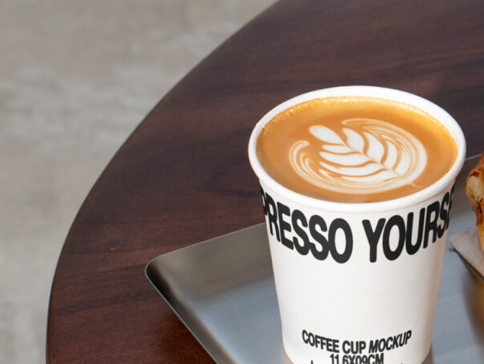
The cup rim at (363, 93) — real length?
3.5 in.
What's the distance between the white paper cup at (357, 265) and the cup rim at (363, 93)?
3.6 in.
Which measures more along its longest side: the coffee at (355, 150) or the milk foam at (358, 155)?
The coffee.
